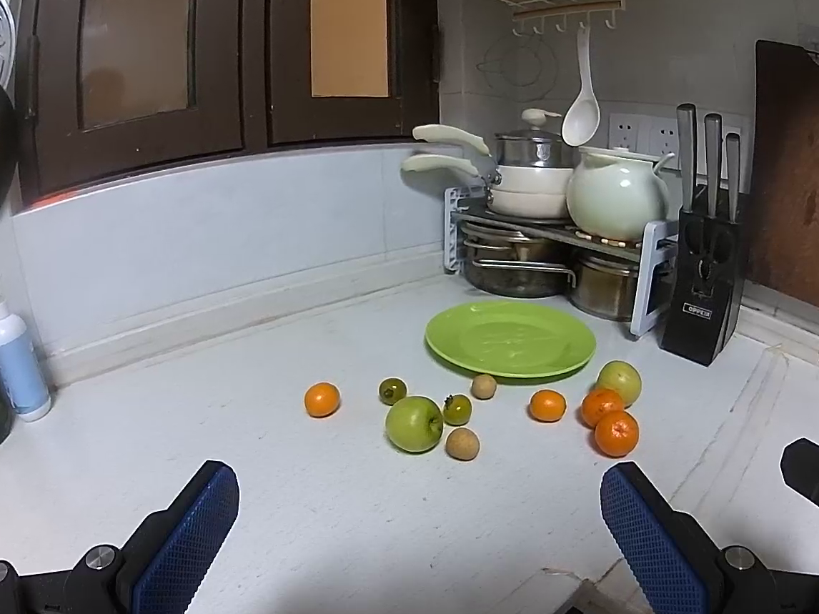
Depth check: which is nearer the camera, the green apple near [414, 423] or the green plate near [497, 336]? green apple
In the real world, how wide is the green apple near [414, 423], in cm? 5.0
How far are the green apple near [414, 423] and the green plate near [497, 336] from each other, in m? 0.260
